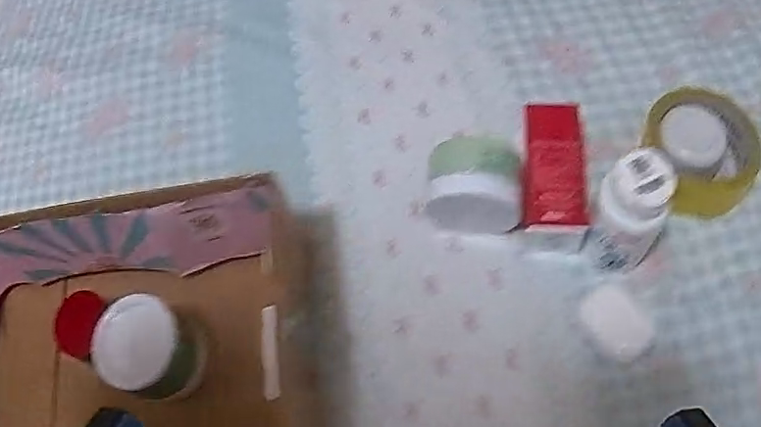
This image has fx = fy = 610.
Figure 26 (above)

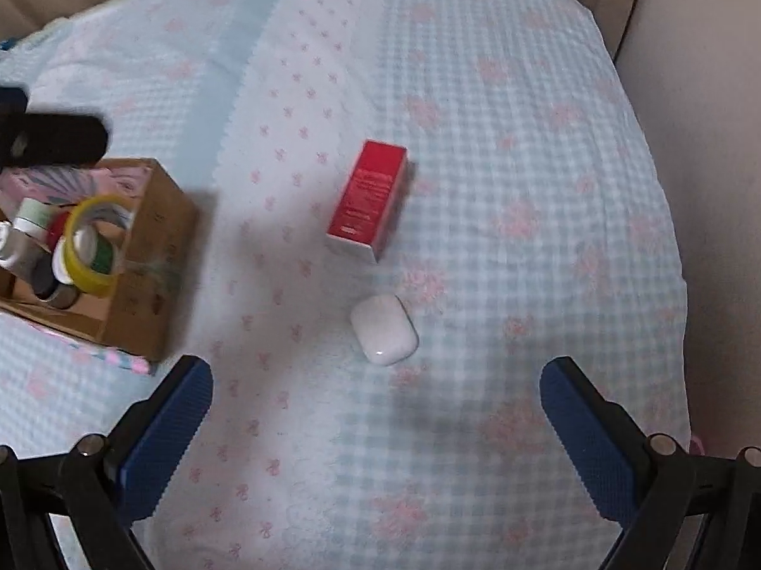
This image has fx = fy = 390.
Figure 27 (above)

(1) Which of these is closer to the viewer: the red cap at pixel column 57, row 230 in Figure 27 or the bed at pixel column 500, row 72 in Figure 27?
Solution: The red cap
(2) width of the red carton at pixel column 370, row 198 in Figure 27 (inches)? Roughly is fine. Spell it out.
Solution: Two inches
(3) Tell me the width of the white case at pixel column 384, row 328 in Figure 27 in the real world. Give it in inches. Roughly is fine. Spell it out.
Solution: Two inches
